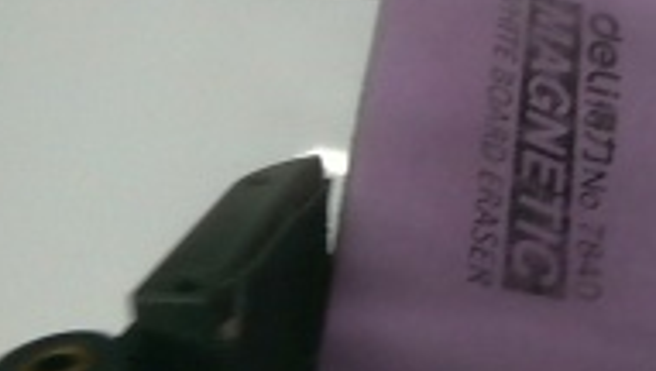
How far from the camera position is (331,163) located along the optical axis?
0.525ft

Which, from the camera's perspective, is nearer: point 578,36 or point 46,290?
point 578,36

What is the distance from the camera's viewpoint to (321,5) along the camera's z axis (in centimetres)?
18.2

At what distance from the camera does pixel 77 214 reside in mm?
187

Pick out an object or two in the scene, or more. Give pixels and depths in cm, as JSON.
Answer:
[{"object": "purple magnetic whiteboard eraser", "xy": [523, 276], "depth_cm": 7.6}]

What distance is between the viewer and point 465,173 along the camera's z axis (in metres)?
0.08

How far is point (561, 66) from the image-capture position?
8.4 cm

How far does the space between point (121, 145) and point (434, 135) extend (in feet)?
0.40

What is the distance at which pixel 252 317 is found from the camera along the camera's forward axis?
0.07 m

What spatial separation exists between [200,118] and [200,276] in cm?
12.1

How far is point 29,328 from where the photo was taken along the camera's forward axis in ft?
0.59

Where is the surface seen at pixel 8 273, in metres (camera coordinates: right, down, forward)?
(-0.071, 0.020, 0.189)

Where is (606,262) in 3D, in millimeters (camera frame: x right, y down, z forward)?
(30, 8, 76)

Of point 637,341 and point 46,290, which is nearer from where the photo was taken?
point 637,341

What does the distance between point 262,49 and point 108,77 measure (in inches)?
1.75

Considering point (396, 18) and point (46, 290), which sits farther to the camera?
point (46, 290)

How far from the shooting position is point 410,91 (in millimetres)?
86

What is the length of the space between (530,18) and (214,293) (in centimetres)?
5.0
